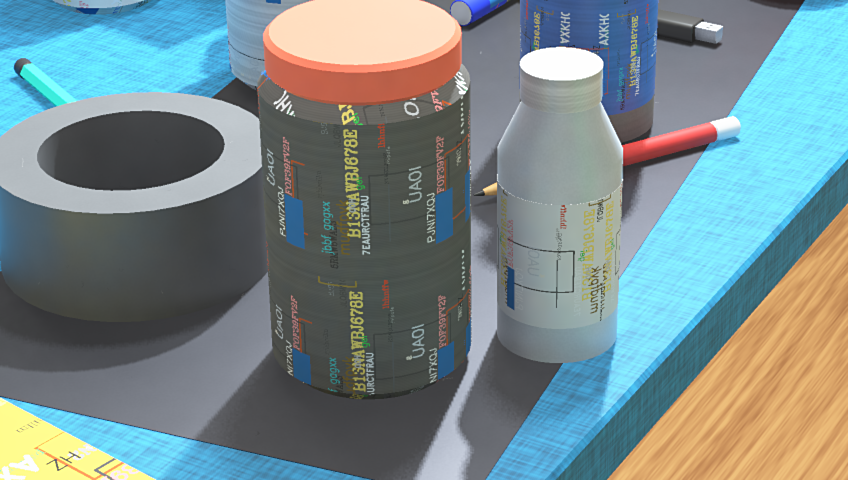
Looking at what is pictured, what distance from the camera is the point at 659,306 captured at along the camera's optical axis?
815mm

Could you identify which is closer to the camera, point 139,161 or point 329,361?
point 329,361

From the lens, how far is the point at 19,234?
0.810m

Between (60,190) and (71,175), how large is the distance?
0.065 m

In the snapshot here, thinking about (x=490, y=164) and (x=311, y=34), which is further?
(x=490, y=164)

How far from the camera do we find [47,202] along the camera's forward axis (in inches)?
31.35

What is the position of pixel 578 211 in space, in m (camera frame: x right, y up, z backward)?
(0.056, 0.010, -0.748)

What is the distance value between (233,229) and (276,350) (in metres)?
0.067

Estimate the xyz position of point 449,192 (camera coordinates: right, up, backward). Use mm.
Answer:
(9, 17, -727)

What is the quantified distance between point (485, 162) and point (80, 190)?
0.207 m

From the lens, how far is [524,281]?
76.6 centimetres

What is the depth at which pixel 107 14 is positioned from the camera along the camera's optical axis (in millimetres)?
1101

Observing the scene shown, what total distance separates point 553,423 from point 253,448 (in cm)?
10.8

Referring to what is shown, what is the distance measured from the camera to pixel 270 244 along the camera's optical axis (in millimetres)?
747

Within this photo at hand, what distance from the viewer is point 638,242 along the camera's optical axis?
2.828 ft

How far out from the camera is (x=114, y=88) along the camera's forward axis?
1.014 meters

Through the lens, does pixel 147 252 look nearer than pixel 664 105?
Yes
